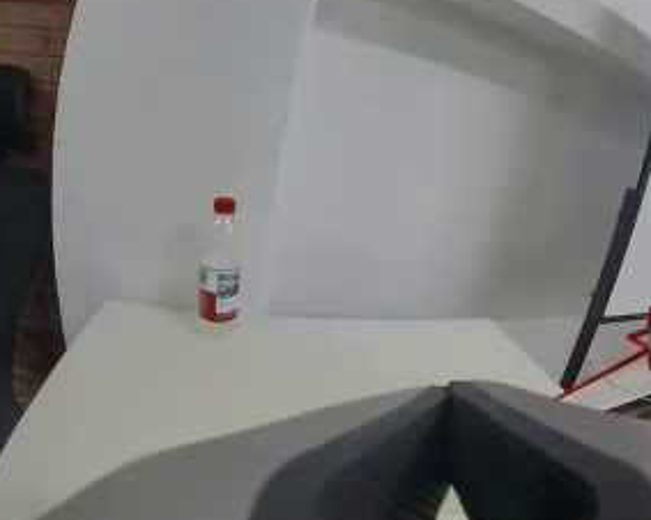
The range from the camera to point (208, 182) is 22.3 in.
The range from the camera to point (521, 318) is 37.7 in.
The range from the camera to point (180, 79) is 19.9 in.
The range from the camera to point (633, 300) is 24.0 in.
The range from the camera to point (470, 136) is 29.1 in.
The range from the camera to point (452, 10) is 24.6 in.
